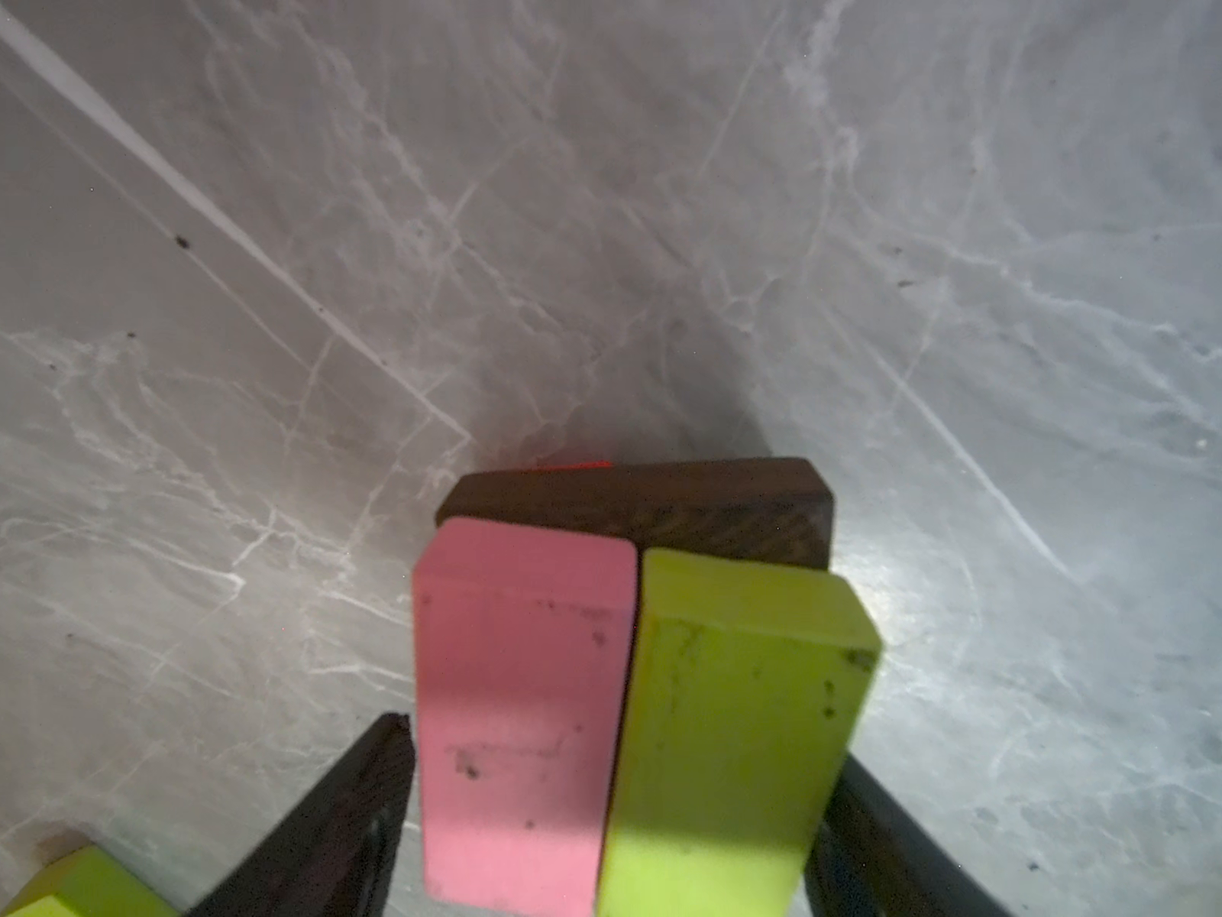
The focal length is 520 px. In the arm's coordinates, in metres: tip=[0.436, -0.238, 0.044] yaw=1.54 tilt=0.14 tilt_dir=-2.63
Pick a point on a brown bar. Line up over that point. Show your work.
Brown bar: at (676, 509)
Spot straight below the gripper: (593, 747)
Offset right in the image ≈ 0.013 m
Offset up in the image ≈ 0.047 m
Image right, in the arm's axes = (cos(yaw), sin(yaw)) = (cos(1.54), sin(1.54)) = (0.031, 1.000)
Image up, in the arm's axes = (-sin(yaw), cos(yaw)) = (-1.000, 0.031)
Move = offset right × image right + offset up × image up = 0.013 × (0.031, 1.000) + 0.047 × (-1.000, 0.031) = (-0.047, 0.014) m
Target = tip + move = (0.436, -0.238) + (-0.047, 0.014) = (0.389, -0.224) m
Length of the move = √((-0.047)² + 0.014²) = 0.049 m
Lined up to begin with (within 0.02 m)? 0.049 ≥ 0.02, so no
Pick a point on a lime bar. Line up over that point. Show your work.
Lime bar: at (732, 715)
Spot straight below the gripper: (593, 747)
Offset right in the image ≈ 0.019 m
Offset up in the image ≈ 0.028 m
Image right, in the arm's axes = (cos(yaw), sin(yaw)) = (cos(1.54), sin(1.54)) = (0.031, 1.000)
Image up, in the arm's axes = (-sin(yaw), cos(yaw)) = (-1.000, 0.031)
Move = offset right × image right + offset up × image up = 0.019 × (0.031, 1.000) + 0.028 × (-1.000, 0.031) = (-0.027, 0.020) m
Target = tip + move = (0.436, -0.238) + (-0.027, 0.020) = (0.409, -0.218) m
Length of the move = √((-0.027)² + 0.020²) = 0.034 m
Lined up to begin with (within 0.02 m)? 0.034 ≥ 0.02, so no
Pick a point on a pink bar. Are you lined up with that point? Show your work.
Pink bar: at (518, 715)
Spot straight below the gripper: (593, 747)
Offset right in the image ≈ -0.009 m
Offset up in the image ≈ 0.025 m
Image right, in the arm's axes = (cos(yaw), sin(yaw)) = (cos(1.54), sin(1.54)) = (0.031, 1.000)
Image up, in the arm's axes = (-sin(yaw), cos(yaw)) = (-1.000, 0.031)
Move = offset right × image right + offset up × image up = -0.009 × (0.031, 1.000) + 0.025 × (-1.000, 0.031) = (-0.025, -0.008) m
Target = tip + move = (0.436, -0.238) + (-0.025, -0.008) = (0.411, -0.246) m
Length of the move = √((-0.025)² + (-0.008)²) = 0.026 m
Lined up (within 0.02 m)? 0.026 ≥ 0.02, so no
